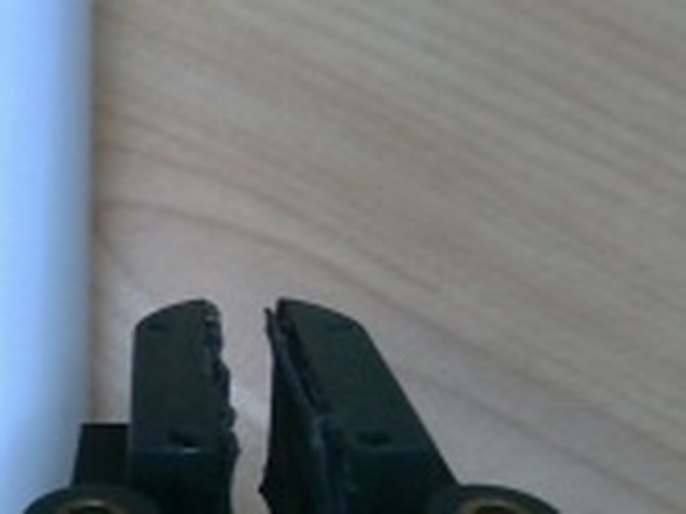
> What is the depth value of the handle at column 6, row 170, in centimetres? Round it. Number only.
13
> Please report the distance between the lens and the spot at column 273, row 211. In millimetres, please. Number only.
145
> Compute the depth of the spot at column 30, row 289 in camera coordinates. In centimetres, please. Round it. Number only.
12
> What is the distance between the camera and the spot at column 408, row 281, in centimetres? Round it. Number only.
14
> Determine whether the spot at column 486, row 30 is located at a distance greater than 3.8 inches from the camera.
yes
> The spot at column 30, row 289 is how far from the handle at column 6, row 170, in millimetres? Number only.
19
